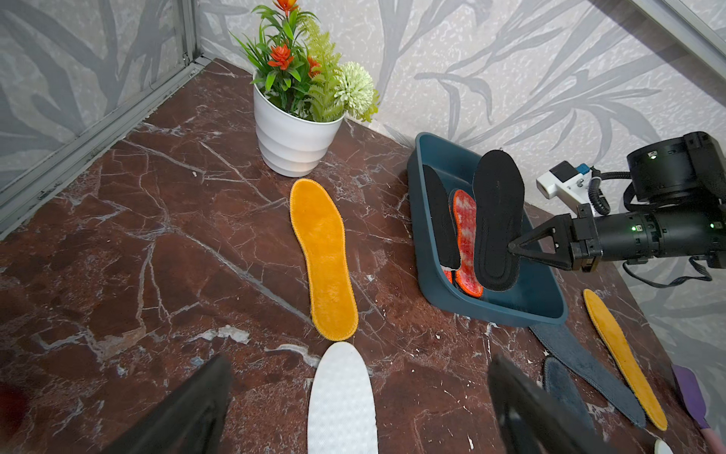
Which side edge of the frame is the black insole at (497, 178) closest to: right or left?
right
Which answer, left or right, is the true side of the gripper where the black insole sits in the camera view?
right
